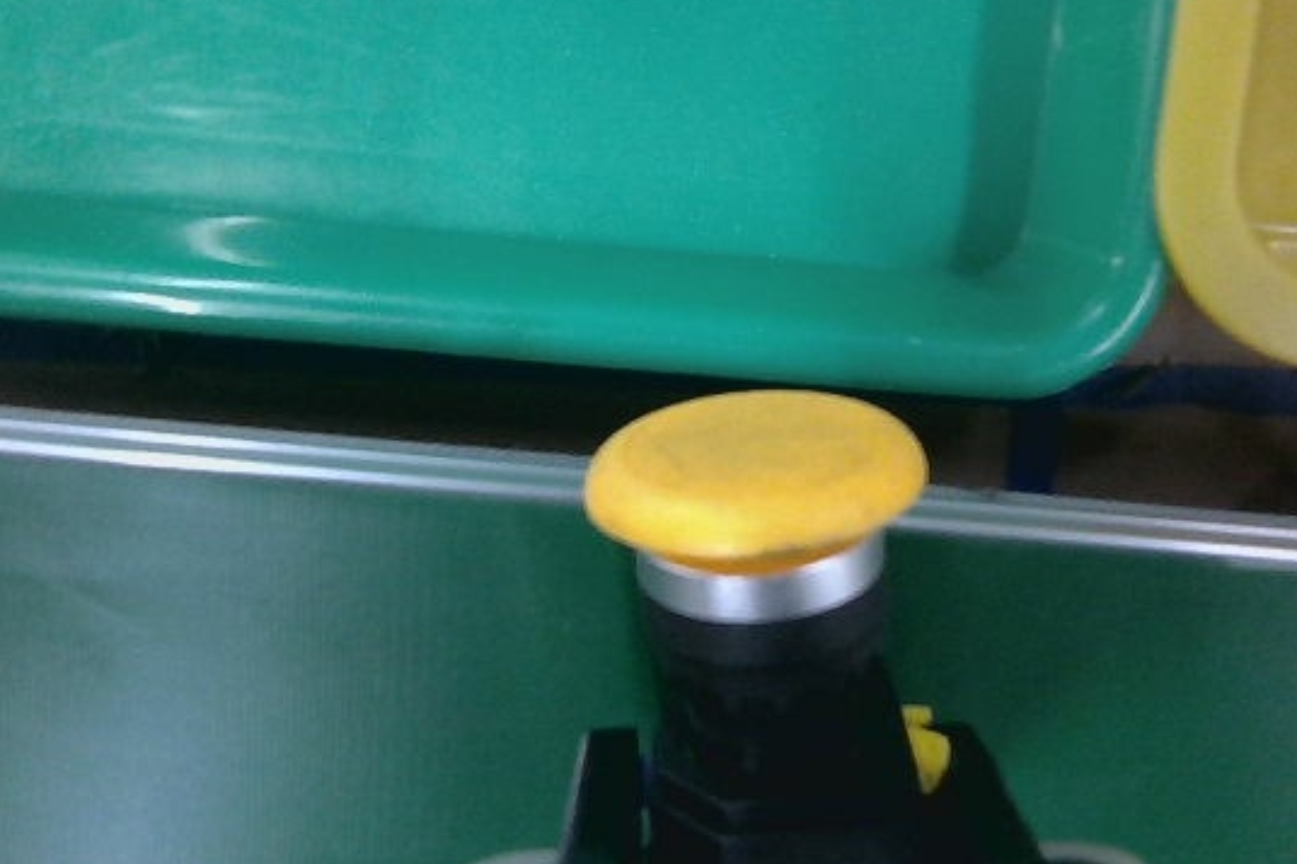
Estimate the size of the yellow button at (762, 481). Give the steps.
Physical size ≈ 4.1 cm
Opposite edges: (586, 481), (923, 481)
Apparent size = 923 - 586 = 337 px
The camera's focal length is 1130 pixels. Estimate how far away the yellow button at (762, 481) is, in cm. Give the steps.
Distance = focal length * physical size / apparent size = 1130 * 4.1 / 337 = 13.7 cm
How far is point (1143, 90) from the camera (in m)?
0.20
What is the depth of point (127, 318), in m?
0.20
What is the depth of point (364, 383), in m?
0.23
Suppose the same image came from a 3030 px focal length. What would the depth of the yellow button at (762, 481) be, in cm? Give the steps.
Distance = focal length * physical size / apparent size = 3030 * 4.1 / 337 = 36.9 cm
